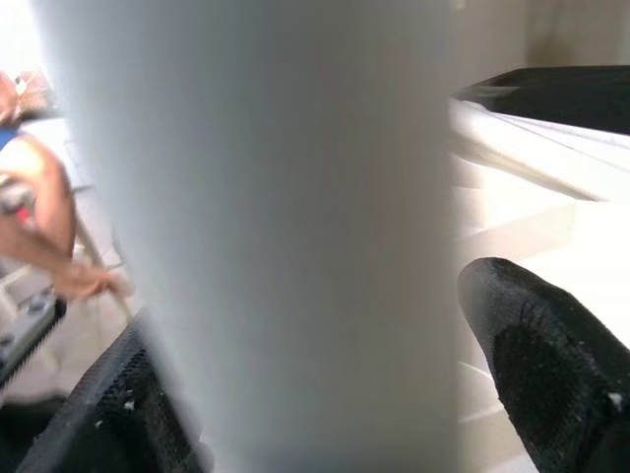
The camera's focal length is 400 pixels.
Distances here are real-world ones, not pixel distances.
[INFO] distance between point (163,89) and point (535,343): 0.069 meters
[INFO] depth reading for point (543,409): 0.068 meters
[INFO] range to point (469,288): 0.088 meters
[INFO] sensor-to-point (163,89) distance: 0.048 meters
